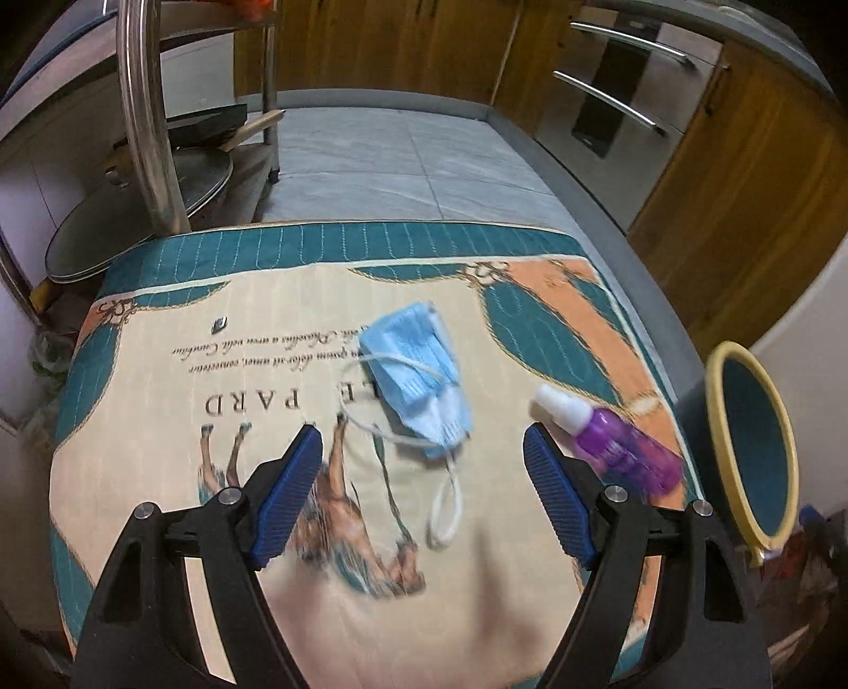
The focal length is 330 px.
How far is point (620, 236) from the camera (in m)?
0.676
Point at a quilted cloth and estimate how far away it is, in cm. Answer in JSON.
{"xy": [159, 382], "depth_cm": 16.2}
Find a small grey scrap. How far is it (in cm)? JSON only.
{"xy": [219, 323], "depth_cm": 19.3}
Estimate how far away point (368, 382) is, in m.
0.196
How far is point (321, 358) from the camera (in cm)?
19.8
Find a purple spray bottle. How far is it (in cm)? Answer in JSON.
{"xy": [620, 445], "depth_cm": 16.7}
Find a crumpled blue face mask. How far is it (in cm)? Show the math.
Location: (414, 371)
Endpoints: (382, 401), (458, 369)
Size in pixels = sqrt((458 - 382)^2 + (401 - 369)^2) = 82 px
Real size: about 4.6 cm
Distance from the camera = focal length * real size / size in pixels = 330 * 4.6 / 82 = 18.5 cm
